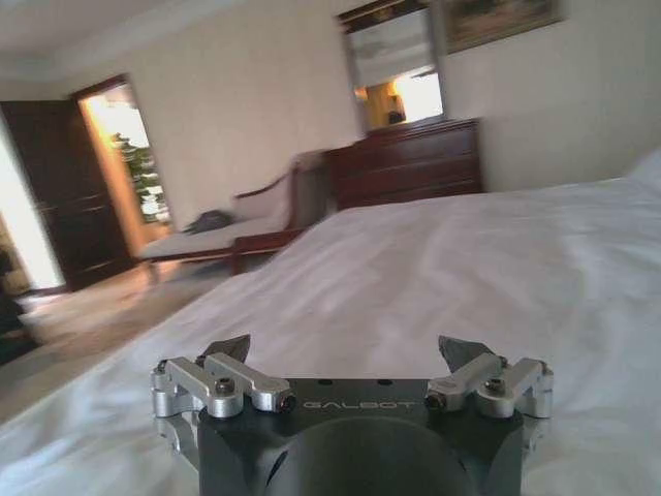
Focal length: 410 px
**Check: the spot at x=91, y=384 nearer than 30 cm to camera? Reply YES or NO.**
NO

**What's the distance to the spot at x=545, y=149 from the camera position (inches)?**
I'd estimate 118.9 in.

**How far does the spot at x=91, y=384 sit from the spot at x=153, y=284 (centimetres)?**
Around 352.9 cm, point to point.

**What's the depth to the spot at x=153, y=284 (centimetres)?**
387.4 cm from the camera.

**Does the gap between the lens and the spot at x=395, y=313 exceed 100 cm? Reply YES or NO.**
NO

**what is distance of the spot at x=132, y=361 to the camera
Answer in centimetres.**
The spot at x=132, y=361 sits about 65.5 cm away.

